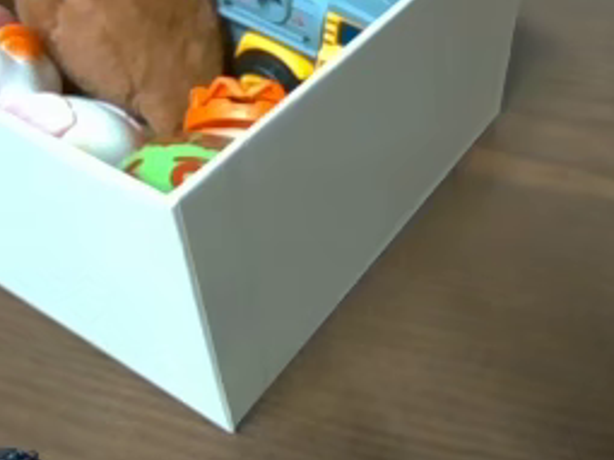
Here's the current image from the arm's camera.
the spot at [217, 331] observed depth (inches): 8.2
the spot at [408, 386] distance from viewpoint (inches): 9.9
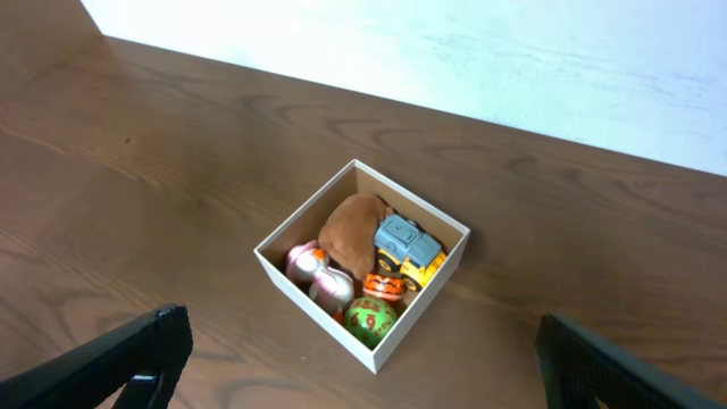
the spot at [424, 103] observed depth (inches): 27.9
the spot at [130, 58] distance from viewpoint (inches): 34.5
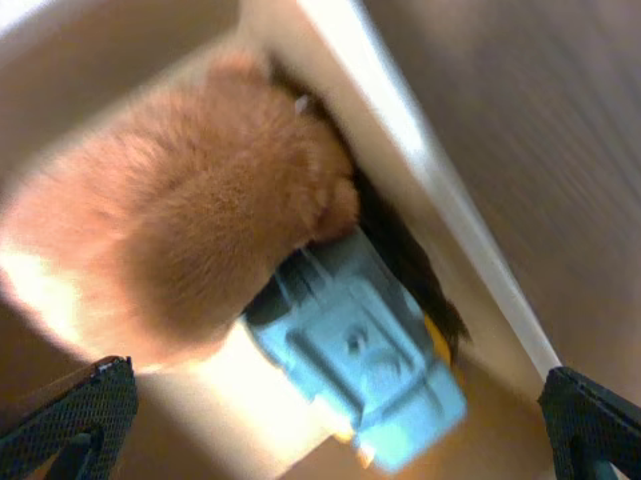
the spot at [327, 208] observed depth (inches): 5.3
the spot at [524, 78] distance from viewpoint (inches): 8.4
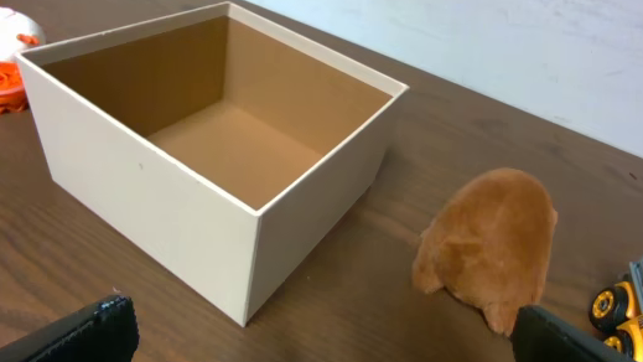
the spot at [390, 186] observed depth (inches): 14.9
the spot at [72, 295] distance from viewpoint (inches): 9.4
